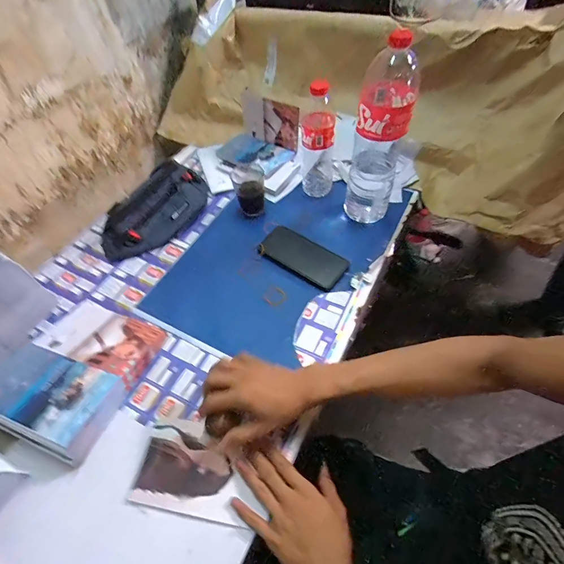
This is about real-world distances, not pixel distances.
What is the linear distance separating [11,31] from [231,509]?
821mm

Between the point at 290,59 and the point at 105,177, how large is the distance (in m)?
0.563

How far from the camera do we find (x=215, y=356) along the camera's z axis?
21.22 inches

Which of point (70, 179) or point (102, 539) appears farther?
point (70, 179)

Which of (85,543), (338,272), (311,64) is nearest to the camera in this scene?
(85,543)

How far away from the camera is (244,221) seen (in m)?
0.712

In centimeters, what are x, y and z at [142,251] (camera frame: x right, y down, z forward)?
(-28.2, -6.1, 68.4)

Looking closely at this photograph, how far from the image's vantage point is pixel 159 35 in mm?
830

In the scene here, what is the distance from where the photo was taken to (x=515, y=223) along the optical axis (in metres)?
0.638

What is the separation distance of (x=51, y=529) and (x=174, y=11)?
3.563ft

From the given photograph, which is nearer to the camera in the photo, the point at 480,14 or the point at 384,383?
the point at 384,383

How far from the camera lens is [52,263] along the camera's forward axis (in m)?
0.682

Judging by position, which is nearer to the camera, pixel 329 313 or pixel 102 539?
pixel 102 539

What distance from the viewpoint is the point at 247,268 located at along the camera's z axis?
646mm

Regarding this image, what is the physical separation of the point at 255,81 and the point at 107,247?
568mm

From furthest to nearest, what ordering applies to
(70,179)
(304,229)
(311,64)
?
(311,64), (70,179), (304,229)

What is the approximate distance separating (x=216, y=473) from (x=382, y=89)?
61.7 cm

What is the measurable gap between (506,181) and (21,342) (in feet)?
3.020

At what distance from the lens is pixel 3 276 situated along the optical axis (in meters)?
0.517

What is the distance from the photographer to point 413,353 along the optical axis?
0.432m

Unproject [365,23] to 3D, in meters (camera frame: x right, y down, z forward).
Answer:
(0.172, -0.534, 0.698)

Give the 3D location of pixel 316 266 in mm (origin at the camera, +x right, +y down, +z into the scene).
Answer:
(65, -29, 628)

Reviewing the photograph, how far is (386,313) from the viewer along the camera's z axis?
967mm
